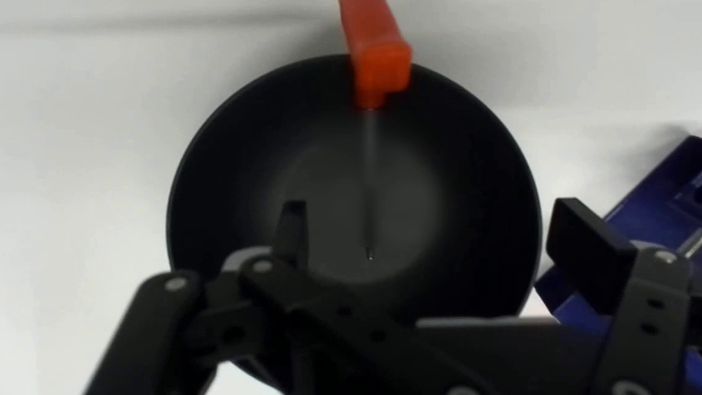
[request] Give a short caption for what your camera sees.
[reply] Orange-handled tool over a black bowl
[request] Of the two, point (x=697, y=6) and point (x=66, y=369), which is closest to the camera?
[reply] Point (x=697, y=6).
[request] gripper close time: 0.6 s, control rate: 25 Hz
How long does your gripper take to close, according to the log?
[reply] The gripper close time is 0.6 s.
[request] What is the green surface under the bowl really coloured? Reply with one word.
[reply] White
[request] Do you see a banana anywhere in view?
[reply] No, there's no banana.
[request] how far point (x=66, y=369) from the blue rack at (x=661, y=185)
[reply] 0.408 m.
